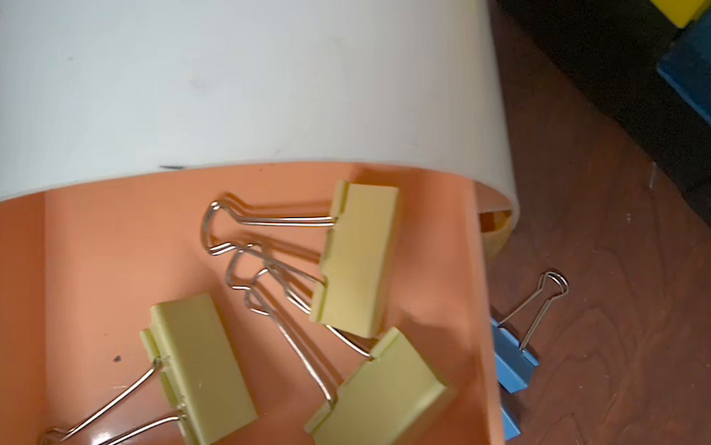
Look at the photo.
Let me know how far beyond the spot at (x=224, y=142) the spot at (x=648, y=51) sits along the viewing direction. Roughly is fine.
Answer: 0.13m behind.
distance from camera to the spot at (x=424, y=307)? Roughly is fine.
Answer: Somewhere near 0.17m.
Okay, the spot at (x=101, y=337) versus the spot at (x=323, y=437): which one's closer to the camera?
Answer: Pretty sure it's the spot at (x=323, y=437).
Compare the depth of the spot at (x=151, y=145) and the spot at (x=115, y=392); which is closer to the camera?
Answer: The spot at (x=151, y=145) is nearer the lens.
